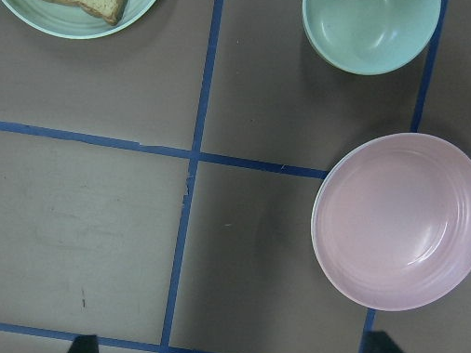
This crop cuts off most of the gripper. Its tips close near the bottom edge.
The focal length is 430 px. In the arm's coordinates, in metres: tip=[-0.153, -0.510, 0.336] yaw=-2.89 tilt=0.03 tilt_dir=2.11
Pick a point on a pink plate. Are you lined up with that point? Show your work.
Pink plate: at (401, 219)
Where the gripper would land: (202, 198)
Gap right in the image ~ 0.231 m
Gap up in the image ~ -0.026 m
Image right, in the arm's axes = (cos(yaw), sin(yaw)) = (cos(-2.89), sin(-2.89)) = (-0.969, -0.249)
Image up, in the arm's axes = (-sin(yaw), cos(yaw)) = (0.249, -0.969)
Move = gap right * image right + gap up * image up = 0.231 * (-0.969, -0.249) + (-0.026) * (0.249, -0.969) = (-0.230, -0.032) m
Target = tip + move = (-0.153, -0.510) + (-0.230, -0.032) = (-0.383, -0.542) m
Length of the move = sqrt((-0.230)**2 + (-0.032)**2) = 0.232 m
Lined up (within 0.02 m)? 0.232 >= 0.02, so no
